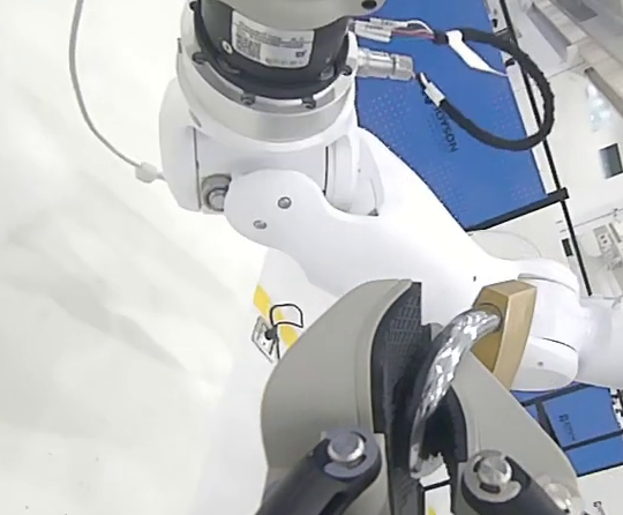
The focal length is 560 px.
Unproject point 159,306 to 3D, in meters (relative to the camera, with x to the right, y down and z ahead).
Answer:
(-0.117, 0.040, 0.464)

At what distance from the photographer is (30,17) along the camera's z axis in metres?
0.44

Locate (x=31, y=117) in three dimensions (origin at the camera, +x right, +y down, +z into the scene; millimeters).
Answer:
(-178, -89, 410)

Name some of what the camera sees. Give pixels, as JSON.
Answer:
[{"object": "steel shackle", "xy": [457, 341]}]

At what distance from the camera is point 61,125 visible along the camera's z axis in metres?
0.43

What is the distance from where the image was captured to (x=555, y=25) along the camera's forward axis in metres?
7.37

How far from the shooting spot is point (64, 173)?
1.374 ft

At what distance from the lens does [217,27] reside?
23.2 centimetres

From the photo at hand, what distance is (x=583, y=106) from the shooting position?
6747 millimetres

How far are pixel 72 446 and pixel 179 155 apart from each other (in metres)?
0.18

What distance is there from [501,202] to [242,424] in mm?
2814

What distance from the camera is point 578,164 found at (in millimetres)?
6492

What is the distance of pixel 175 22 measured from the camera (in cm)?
66.0
